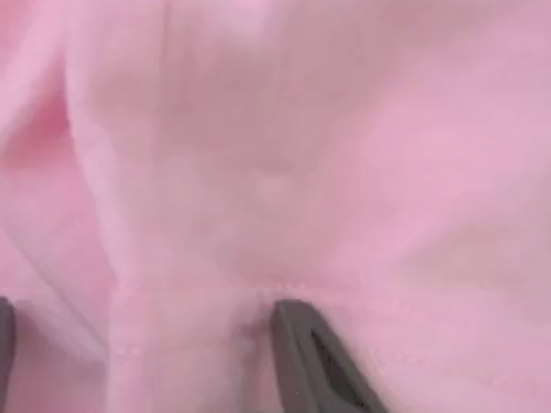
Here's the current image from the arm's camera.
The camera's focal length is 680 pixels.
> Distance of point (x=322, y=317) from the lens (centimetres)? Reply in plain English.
Point (x=322, y=317) is at a depth of 10.2 cm.
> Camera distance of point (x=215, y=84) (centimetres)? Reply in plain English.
From the lens, point (x=215, y=84) is about 10.2 cm away.
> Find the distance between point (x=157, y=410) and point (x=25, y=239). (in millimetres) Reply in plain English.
The distance from point (x=157, y=410) to point (x=25, y=239) is 32 mm.
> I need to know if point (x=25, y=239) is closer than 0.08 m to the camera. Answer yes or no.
no
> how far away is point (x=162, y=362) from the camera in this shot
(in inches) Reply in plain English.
Along the camera's viewing axis, point (x=162, y=362) is 3.7 in out.
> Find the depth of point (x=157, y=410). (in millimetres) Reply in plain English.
From where the picture was taken, point (x=157, y=410) is about 91 mm away.
